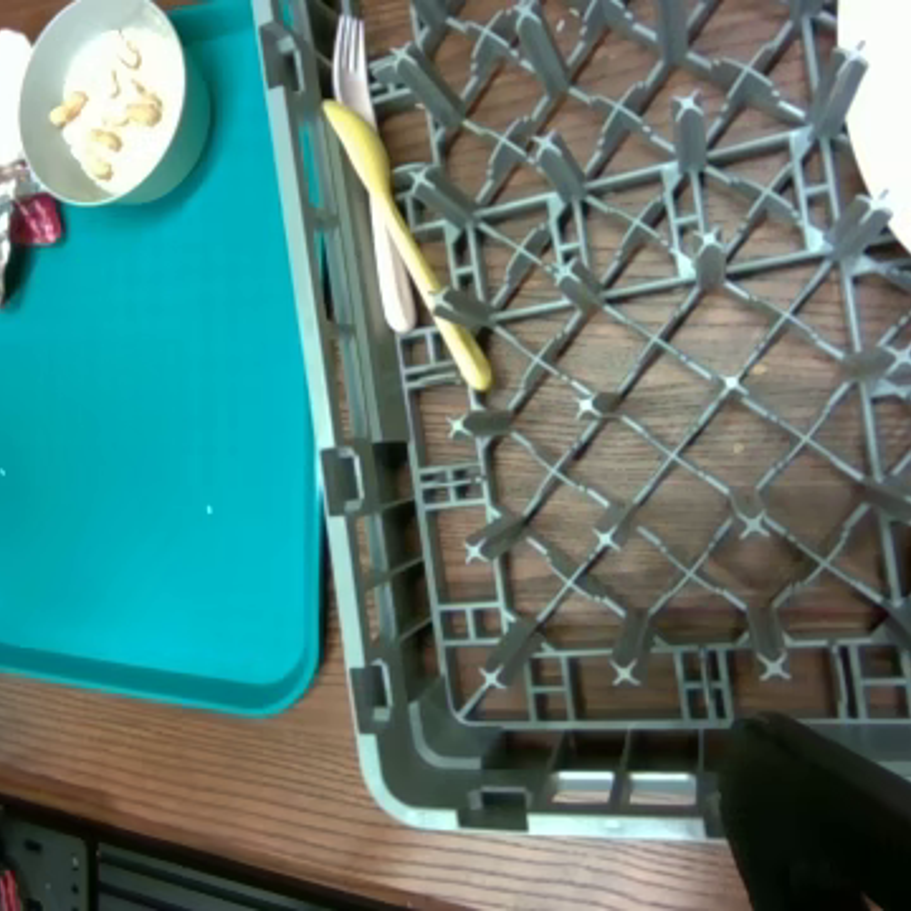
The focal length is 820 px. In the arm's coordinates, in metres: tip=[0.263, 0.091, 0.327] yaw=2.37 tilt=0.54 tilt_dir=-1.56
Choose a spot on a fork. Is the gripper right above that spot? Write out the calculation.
Fork: at (353, 92)
Where the gripper would land: (605, 491)
Offset right in the picture ~ -0.122 m
Offset up in the picture ~ 0.197 m
Picture right, in the arm's axes = (cos(yaw), sin(yaw)) = (cos(2.37), sin(2.37)) = (-0.717, 0.697)
Picture up, in the arm's axes = (-sin(yaw), cos(yaw)) = (-0.697, -0.717)
Move = offset right * picture right + offset up * picture up = -0.122 * (-0.717, 0.697) + 0.197 * (-0.697, -0.717) = (-0.050, -0.226) m
New position = tip + move = (0.263, 0.091) + (-0.050, -0.226) = (0.213, -0.135) m
Distance to move = sqrt((-0.050)**2 + (-0.226)**2) = 0.231 m
Lined up (within 0.02 m)? 0.231 >= 0.02, so no
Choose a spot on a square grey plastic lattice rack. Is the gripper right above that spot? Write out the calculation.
Square grey plastic lattice rack: at (628, 527)
Where the gripper would land: (605, 491)
Offset right in the picture ~ 0.012 m
Offset up in the picture ~ -0.016 m
Picture right, in the arm's axes = (cos(yaw), sin(yaw)) = (cos(2.37), sin(2.37)) = (-0.717, 0.697)
Picture up, in the arm's axes = (-sin(yaw), cos(yaw)) = (-0.697, -0.717)
Move = offset right * picture right + offset up * picture up = 0.012 * (-0.717, 0.697) + (-0.016) * (-0.697, -0.717) = (0.003, 0.020) m
New position = tip + move = (0.263, 0.091) + (0.003, 0.020) = (0.266, 0.111) m
Distance to move = sqrt(0.003**2 + 0.020**2) = 0.02022 m
Lined up (within 0.02 m)? 0.02022 >= 0.02, so no
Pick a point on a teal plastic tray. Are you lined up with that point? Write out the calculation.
Teal plastic tray: at (127, 497)
Where the gripper would land: (605, 491)
Offset right in the picture ~ -0.289 m
Offset up in the picture ~ -0.018 m
Picture right, in the arm's axes = (cos(yaw), sin(yaw)) = (cos(2.37), sin(2.37)) = (-0.717, 0.697)
Picture up, in the arm's axes = (-sin(yaw), cos(yaw)) = (-0.697, -0.717)
Move = offset right * picture right + offset up * picture up = -0.289 * (-0.717, 0.697) + (-0.018) * (-0.697, -0.717) = (0.220, -0.189) m
New position = tip + move = (0.263, 0.091) + (0.220, -0.189) = (0.483, -0.098) m
Distance to move = sqrt(0.220**2 + (-0.189)**2) = 0.290 m
Lined up (within 0.02 m)? 0.290 >= 0.02, so no
